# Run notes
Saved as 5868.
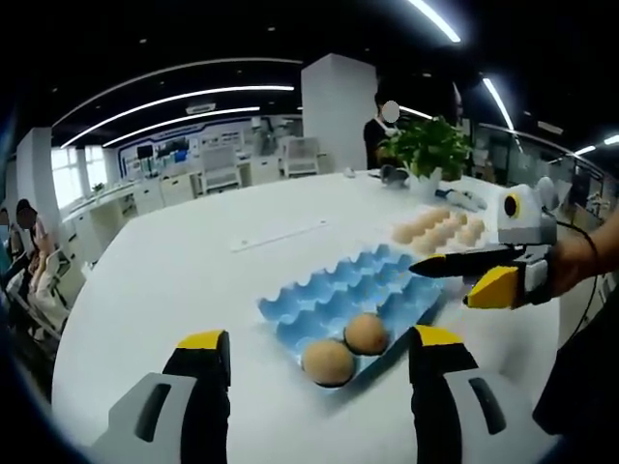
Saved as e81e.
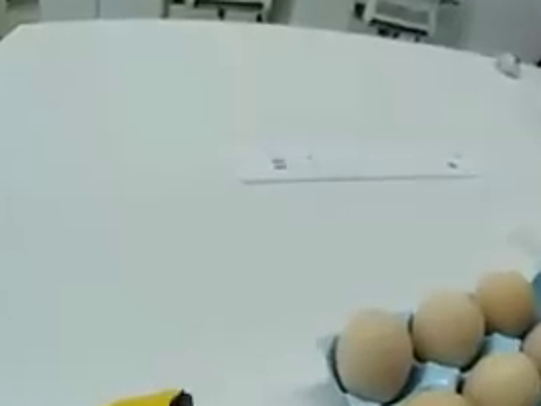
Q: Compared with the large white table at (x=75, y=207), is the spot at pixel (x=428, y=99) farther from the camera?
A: yep
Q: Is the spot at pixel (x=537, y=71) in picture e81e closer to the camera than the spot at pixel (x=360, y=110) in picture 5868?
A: yep
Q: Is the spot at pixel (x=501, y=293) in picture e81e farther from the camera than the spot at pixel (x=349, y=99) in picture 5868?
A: nope
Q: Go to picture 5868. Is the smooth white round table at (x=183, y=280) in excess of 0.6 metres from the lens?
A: nope
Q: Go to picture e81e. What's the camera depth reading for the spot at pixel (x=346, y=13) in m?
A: roughly 2.44 metres
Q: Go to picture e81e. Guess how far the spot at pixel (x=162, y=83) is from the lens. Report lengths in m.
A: roughly 0.56 metres
